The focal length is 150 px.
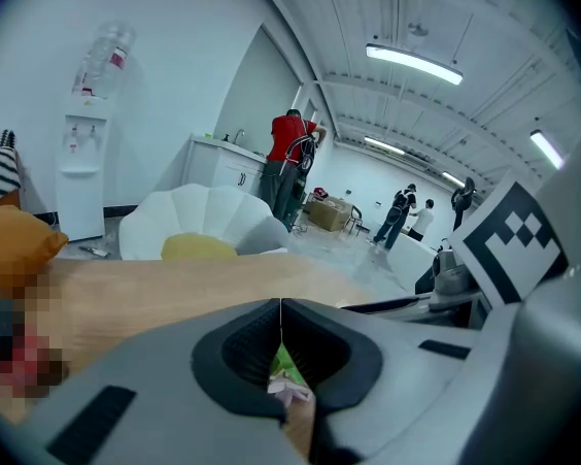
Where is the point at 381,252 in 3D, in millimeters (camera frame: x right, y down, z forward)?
(1942, 429, 3092)

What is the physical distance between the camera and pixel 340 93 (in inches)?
99.54

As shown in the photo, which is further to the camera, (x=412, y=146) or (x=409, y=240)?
(x=412, y=146)

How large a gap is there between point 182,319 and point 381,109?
163.51 inches

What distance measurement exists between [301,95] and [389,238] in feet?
11.479

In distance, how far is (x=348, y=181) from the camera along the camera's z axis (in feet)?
13.978

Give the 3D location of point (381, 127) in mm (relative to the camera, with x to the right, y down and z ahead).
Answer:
(2350, -2606, 3171)

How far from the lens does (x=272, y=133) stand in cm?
147.7

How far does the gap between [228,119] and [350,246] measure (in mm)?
2577

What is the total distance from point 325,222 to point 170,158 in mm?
2712

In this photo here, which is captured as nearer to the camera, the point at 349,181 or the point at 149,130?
the point at 149,130

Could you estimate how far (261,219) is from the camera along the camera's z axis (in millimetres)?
953

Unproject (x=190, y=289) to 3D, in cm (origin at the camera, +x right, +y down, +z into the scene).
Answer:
(-17.0, 10.0, 22.8)

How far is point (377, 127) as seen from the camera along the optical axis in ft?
10.525

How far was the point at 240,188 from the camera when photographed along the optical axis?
1.419 metres

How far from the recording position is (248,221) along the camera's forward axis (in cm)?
94.5

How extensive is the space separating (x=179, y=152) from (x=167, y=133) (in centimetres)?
20.7

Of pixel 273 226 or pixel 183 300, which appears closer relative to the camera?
pixel 183 300

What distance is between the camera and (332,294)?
0.382m

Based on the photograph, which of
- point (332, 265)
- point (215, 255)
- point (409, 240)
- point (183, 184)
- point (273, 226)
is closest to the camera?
point (215, 255)

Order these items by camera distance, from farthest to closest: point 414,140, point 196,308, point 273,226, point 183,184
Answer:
point 414,140
point 183,184
point 273,226
point 196,308

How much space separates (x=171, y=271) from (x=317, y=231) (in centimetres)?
256.9

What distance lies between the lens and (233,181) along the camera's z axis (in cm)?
129.9
